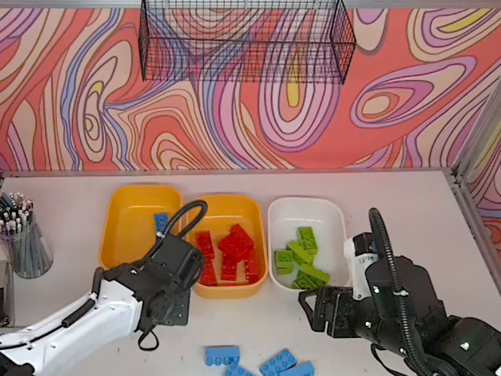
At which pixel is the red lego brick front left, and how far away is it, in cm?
(253, 267), 104.1 cm
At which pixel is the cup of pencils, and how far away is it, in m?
(11, 217), 0.915 m
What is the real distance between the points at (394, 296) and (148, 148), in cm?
81.8
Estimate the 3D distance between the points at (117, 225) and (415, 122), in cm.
75.4
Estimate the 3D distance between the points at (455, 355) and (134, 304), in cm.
36.2
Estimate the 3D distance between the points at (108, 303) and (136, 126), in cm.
69.0
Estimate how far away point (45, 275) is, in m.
1.046
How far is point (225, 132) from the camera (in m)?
1.206
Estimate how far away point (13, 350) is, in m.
0.474
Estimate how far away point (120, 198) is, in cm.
112.3
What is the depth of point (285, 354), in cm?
91.2
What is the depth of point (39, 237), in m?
1.018
